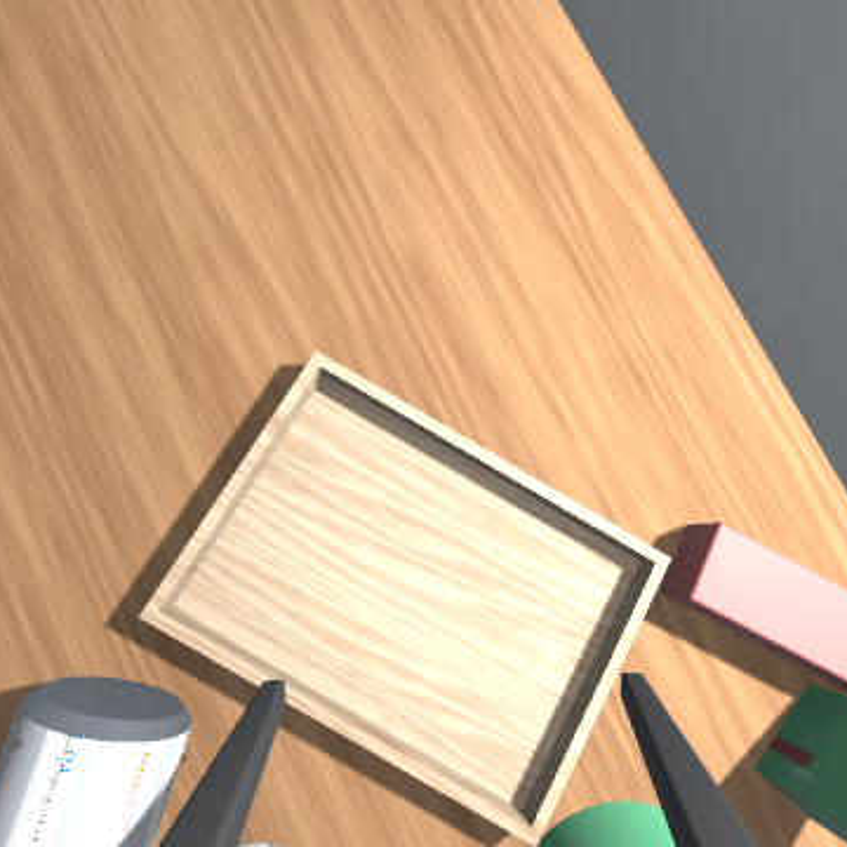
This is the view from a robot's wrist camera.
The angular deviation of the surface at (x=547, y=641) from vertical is 90°.
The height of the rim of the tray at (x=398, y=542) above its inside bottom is 1.5 cm.
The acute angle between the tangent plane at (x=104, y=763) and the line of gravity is 66°.
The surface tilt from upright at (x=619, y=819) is 0°.
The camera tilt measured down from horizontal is 79°.
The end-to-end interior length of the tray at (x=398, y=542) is 15.6 cm.
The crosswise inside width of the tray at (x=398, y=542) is 10.8 cm.
